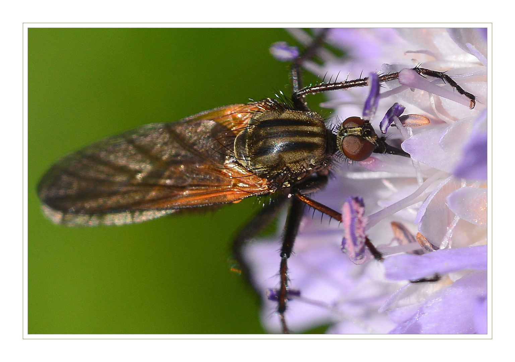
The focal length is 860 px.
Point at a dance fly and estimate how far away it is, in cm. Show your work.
Position in the image: (219, 163)
Endpoints: (43, 200), (472, 104)
Size in pixels = √((472 - 43)² + (200 - 104)²) = 440 px
Physical size ≈ 1.4 cm
Distance = focal length · physical size / size in pixels = 860 · 1.4 / 440 = 2.7 cm
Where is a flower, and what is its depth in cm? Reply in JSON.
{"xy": [398, 195], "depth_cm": 2.7}
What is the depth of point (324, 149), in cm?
2.7
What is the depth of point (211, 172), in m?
0.028
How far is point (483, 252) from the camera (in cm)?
2.4
